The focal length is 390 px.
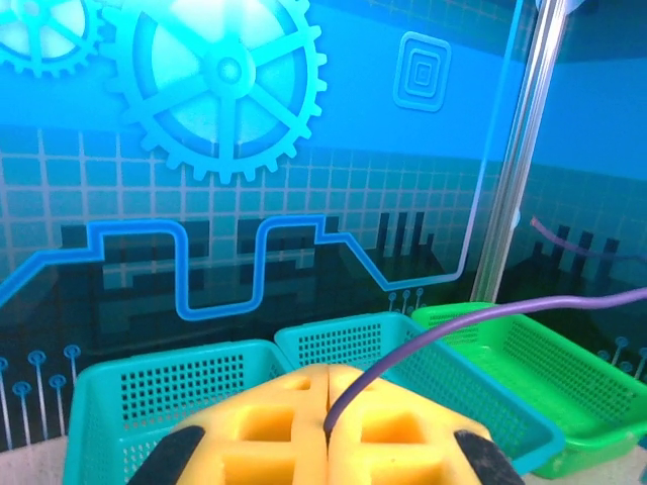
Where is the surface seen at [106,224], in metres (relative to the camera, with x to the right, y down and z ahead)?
(-0.265, -0.021, 0.477)

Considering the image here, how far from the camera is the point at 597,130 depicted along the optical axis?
2.280ft

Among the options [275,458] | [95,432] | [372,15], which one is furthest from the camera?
[372,15]

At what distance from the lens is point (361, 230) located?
2.252 ft

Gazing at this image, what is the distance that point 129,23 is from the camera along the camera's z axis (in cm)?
43.0

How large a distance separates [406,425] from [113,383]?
0.544 m

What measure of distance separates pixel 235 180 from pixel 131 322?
23.8cm

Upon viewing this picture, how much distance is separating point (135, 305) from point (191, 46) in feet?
1.105

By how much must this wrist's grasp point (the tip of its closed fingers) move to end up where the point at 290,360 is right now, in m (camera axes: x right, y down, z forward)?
(-0.049, 0.136, 0.475)

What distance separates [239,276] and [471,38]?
1.866ft

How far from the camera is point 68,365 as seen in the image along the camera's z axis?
0.500 m

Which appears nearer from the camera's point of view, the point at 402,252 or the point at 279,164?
the point at 279,164

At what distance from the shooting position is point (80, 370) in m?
0.510

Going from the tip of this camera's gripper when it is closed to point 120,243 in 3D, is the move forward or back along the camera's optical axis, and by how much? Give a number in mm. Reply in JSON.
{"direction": "forward", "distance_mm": 398}

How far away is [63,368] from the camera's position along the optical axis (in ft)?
1.635

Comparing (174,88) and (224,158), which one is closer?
(174,88)

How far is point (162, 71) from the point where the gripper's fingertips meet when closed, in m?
0.476

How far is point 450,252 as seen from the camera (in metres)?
0.825

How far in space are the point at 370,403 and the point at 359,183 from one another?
0.598m

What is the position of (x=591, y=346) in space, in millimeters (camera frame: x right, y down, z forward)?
(502, 195, 729)

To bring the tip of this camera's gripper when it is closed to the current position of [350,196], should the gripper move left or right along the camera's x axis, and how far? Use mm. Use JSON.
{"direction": "right", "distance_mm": 43}

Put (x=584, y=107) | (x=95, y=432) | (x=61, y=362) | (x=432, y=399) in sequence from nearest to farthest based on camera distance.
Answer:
(x=95, y=432), (x=61, y=362), (x=432, y=399), (x=584, y=107)

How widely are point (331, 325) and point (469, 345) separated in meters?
0.355

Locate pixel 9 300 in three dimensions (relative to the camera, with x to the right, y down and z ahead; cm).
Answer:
(-36.1, 6.7, 44.8)

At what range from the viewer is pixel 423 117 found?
68.2 centimetres

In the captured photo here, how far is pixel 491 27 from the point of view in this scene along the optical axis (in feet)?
2.287

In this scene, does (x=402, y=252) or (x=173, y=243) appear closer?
(x=173, y=243)
